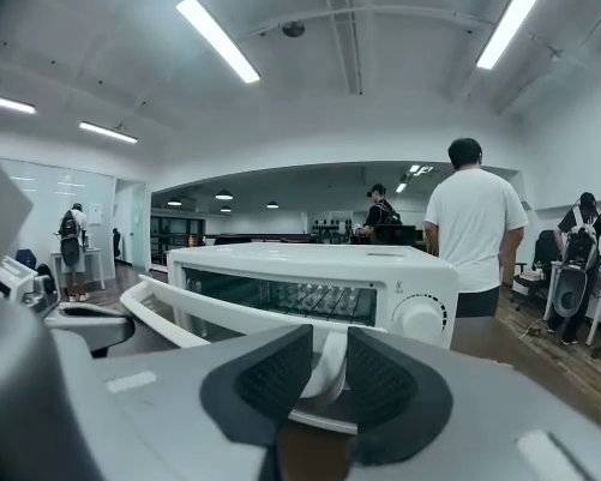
<question>From the camera, how far is the spot at pixel <330, 71>? (Unit: m)</question>
<answer>2.04 meters.</answer>
<question>Give the pixel coordinates of a knob.</question>
<answer><421, 317></answer>
